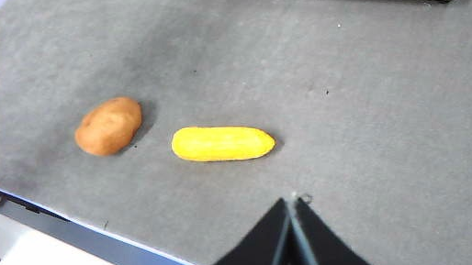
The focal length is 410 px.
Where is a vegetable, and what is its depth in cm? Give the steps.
Position in the image: (108, 126)
Opposite edges: (96, 106), (124, 147)
Size in pixels = √((124 − 96)² + (147 − 106)²) = 50 px
True size ≈ 6.7 cm
Distance from the camera = focal length × true size ÷ size in pixels = 410 × 6.7 ÷ 50 = 54.9 cm
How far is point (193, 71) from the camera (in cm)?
62.9
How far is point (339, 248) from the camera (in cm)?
9.6
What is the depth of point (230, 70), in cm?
61.0
